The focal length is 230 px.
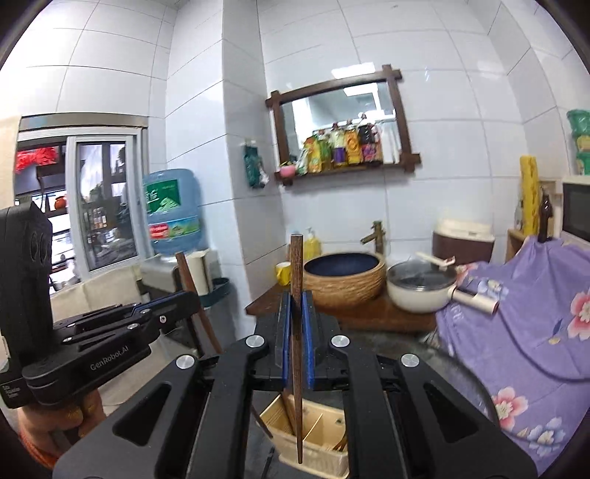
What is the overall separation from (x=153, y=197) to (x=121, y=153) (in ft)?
1.423

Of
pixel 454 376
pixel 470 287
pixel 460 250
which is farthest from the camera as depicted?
pixel 460 250

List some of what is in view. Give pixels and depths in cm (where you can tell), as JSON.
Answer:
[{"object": "white pot", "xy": [420, 290], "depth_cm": 64.8}, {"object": "woven basin", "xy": [344, 276]}, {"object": "utensil holder", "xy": [313, 451]}]

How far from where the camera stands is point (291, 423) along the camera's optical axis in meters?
0.278

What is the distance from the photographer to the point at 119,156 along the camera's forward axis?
88.6 centimetres

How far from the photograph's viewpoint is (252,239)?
3.473 feet

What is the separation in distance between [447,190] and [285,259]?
971 mm

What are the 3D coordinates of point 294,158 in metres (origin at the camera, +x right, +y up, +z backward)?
(-0.005, 0.449, -1.229)

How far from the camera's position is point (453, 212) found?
91.6cm

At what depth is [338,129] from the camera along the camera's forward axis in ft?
3.329

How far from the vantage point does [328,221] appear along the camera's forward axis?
3.983 feet

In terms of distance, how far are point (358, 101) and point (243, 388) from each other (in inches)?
49.62

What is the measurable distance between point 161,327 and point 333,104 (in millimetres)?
1252

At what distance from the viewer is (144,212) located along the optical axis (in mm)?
1027

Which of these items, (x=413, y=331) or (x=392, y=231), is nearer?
(x=413, y=331)

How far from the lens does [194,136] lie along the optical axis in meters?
0.984

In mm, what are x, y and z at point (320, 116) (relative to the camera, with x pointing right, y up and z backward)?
(138, 658, -1108)

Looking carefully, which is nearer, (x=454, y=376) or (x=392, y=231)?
(x=454, y=376)
